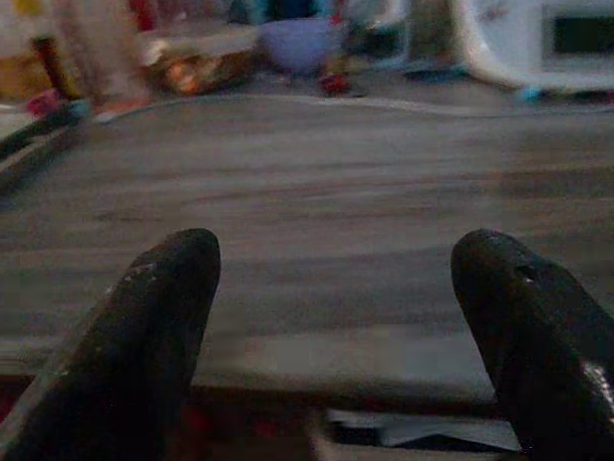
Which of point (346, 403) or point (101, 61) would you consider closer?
point (346, 403)

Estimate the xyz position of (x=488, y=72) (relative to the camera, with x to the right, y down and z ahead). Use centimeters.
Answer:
(21.1, -18.4, 47.5)

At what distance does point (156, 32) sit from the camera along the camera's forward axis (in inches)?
19.73

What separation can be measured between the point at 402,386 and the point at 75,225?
23.0 cm

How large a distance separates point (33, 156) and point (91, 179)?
0.072 meters

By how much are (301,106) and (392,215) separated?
24.5cm

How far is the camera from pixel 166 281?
0.232 ft

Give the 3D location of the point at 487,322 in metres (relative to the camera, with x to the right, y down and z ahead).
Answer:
(0.036, 0.019, 0.082)

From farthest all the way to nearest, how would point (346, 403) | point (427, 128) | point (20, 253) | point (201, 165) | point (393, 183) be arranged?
point (427, 128) → point (201, 165) → point (393, 183) → point (20, 253) → point (346, 403)

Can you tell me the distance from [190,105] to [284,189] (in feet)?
0.809

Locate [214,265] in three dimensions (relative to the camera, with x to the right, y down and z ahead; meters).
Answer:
(-0.023, 0.009, 0.100)

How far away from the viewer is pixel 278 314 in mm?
198

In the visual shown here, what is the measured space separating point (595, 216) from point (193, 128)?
0.355m

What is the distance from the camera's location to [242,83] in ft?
1.799

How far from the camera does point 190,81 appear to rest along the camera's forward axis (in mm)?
509

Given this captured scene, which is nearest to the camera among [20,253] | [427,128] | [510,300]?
[510,300]

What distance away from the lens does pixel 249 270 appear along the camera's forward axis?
0.740 ft

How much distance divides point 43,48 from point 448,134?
17.55 inches

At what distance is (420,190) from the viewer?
0.955ft

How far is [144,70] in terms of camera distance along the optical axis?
49.8 centimetres

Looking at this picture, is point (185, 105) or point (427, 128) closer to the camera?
point (427, 128)

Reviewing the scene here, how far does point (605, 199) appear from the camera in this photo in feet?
0.901
